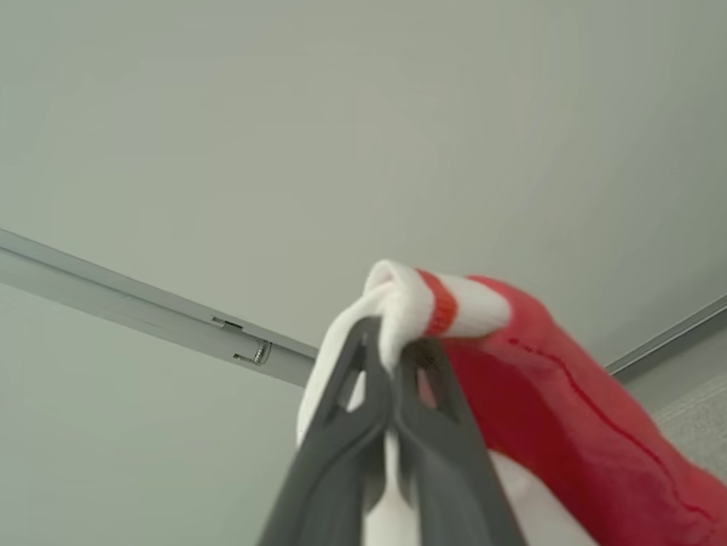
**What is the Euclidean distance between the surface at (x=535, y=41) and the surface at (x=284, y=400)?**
44.8 cm.

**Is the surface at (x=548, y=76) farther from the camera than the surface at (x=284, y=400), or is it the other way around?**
The surface at (x=284, y=400).

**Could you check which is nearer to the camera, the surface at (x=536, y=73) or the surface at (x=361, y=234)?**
The surface at (x=536, y=73).

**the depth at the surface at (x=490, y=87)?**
40.2 cm.

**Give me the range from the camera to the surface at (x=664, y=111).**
40.8 cm.

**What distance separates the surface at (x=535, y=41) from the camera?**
37.9 cm.

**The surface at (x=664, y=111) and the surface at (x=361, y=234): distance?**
24.0 cm.

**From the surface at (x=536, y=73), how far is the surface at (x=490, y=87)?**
3.1 cm.

